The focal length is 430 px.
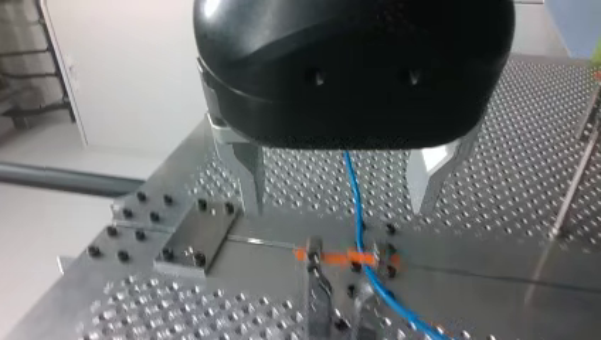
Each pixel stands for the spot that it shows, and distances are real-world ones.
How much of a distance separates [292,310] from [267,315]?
0.021 meters

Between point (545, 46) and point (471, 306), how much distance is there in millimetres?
1145

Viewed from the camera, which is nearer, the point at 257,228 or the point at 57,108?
the point at 257,228

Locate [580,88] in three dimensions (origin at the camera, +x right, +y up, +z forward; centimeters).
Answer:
(50.0, 17.3, 78.4)

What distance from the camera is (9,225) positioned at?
154.8cm

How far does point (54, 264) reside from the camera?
1.395 meters

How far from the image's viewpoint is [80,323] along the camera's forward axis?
33.9cm

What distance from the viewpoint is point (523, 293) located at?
0.370 meters

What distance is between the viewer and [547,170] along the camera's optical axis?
54.1cm

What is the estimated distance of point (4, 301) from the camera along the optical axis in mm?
1272

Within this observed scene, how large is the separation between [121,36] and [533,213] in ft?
5.203

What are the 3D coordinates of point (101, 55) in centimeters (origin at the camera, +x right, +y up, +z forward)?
(-79.0, 49.4, 167.4)

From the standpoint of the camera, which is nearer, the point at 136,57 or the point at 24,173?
the point at 24,173

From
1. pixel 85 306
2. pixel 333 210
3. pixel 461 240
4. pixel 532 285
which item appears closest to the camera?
pixel 85 306

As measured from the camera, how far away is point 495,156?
1.867 feet

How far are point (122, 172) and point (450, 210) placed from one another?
5.337ft

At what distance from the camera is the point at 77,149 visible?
1953 millimetres
